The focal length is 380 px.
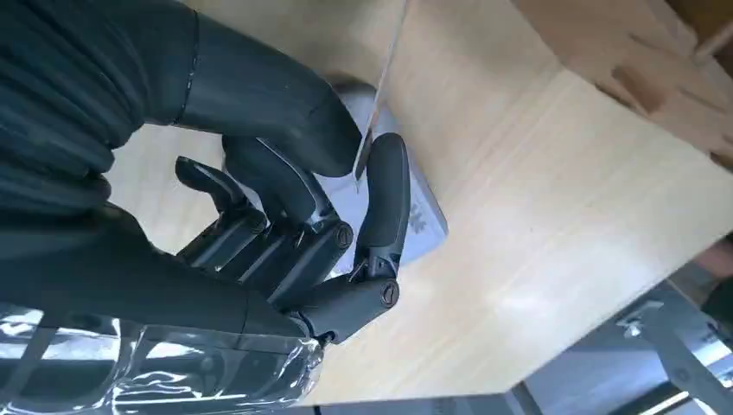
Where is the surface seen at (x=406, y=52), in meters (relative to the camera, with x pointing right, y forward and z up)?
(0.018, 0.174, 0.074)

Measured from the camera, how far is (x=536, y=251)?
334 mm

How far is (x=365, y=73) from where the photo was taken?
6.92 inches

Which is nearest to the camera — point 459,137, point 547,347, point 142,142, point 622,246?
point 142,142

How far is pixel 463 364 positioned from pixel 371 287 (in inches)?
16.01

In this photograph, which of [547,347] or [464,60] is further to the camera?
[547,347]

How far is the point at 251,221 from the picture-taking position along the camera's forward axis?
146 mm

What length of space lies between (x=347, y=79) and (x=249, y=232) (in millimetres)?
84

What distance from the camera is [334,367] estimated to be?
0.35 metres

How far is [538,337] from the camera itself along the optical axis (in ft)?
1.61

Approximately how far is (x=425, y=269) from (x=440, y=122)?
0.424ft

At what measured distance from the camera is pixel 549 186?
27.6 cm

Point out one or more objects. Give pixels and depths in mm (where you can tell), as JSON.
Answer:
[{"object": "thin card", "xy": [385, 65]}, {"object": "pale wooden table", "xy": [536, 225], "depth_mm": 306}, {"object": "flat grey card sensor", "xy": [406, 208]}]

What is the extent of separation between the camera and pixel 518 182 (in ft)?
0.86

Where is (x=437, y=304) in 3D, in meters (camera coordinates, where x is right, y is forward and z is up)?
(0.064, 0.341, -0.086)

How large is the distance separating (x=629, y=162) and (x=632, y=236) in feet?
0.42

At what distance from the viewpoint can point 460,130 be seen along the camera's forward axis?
0.704 ft
